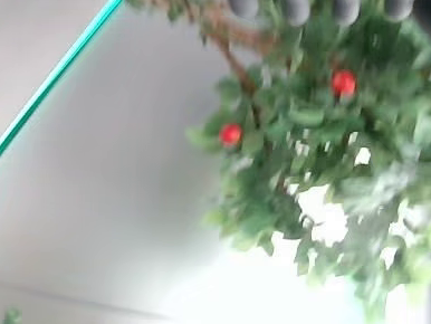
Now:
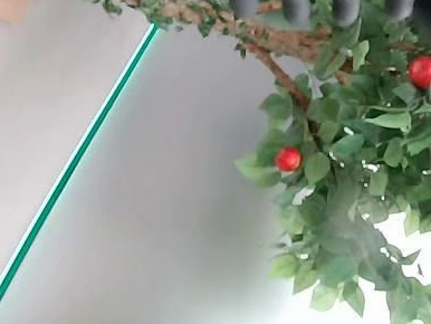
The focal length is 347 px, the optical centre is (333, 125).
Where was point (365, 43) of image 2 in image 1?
[301, 51]
